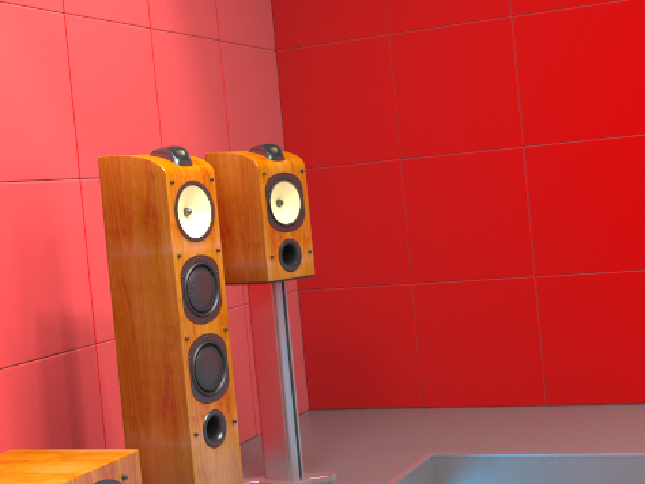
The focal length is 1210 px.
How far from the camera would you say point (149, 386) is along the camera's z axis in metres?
3.18

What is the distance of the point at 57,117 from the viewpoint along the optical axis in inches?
139

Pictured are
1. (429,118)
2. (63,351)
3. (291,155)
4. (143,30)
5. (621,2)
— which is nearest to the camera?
(63,351)

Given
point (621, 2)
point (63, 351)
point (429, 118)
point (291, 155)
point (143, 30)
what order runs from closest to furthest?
point (63, 351) < point (291, 155) < point (143, 30) < point (621, 2) < point (429, 118)

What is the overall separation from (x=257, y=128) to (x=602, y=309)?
1.50m

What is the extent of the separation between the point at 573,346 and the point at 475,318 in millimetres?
393

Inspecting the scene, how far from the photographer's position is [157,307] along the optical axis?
3140mm

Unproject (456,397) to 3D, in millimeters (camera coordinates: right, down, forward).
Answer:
(530, 615, 4787)

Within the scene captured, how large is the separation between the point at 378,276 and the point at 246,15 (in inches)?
46.0

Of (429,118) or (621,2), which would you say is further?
(429,118)

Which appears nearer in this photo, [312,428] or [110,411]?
[110,411]

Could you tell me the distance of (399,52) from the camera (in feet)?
15.7

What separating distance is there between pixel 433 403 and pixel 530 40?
1474 mm

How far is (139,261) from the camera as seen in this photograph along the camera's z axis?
10.4 feet

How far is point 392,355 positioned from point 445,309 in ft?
0.98

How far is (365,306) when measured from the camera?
4908 mm

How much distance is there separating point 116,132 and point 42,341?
768 millimetres

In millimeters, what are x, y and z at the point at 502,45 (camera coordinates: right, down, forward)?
(691, -754, 4611)

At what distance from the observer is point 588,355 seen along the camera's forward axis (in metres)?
4.57

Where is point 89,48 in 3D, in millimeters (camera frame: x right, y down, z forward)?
(-721, -599, 3716)

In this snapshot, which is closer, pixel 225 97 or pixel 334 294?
pixel 225 97

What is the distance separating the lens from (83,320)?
3.59 m

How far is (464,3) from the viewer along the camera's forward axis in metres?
4.66
